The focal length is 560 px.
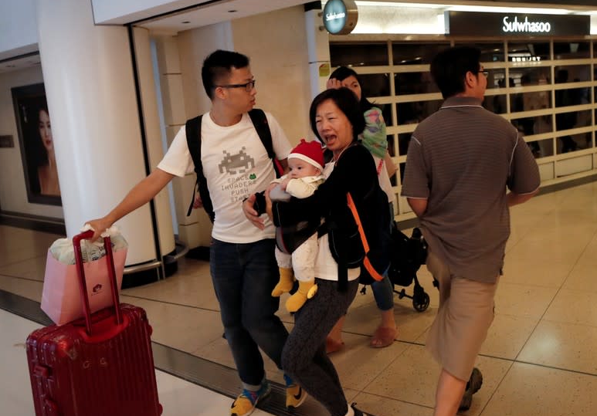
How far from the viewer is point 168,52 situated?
19.3 feet

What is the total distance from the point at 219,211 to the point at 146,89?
300cm

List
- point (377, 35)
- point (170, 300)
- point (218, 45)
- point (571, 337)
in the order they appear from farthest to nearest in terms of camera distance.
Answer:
point (377, 35), point (218, 45), point (170, 300), point (571, 337)

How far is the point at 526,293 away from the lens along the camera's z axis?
13.7 feet

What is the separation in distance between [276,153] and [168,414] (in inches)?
57.7

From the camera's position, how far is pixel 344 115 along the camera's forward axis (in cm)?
216

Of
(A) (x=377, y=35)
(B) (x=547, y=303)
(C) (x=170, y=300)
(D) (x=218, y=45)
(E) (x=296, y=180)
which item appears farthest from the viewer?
(A) (x=377, y=35)

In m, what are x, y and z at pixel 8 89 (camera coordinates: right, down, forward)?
(-4.76, -1.94, 9.22)

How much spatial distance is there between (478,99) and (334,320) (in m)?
1.02

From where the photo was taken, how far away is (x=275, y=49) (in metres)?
5.81

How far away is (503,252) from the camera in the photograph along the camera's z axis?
219 centimetres

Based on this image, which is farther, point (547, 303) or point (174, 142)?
point (547, 303)

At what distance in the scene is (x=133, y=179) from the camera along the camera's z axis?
5.06 metres

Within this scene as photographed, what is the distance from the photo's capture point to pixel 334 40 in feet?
20.8

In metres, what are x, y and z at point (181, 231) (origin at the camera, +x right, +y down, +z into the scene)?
(-1.32, 0.26, 6.34)

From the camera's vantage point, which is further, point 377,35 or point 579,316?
point 377,35

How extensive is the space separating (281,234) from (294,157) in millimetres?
307

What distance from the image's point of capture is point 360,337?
11.8 feet

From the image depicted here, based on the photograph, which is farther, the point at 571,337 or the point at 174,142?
the point at 571,337

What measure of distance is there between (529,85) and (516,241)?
4.13 m

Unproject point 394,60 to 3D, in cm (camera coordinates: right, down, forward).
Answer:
(120, -185, 708)

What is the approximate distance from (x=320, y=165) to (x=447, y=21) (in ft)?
19.5

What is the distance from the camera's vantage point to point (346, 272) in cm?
216
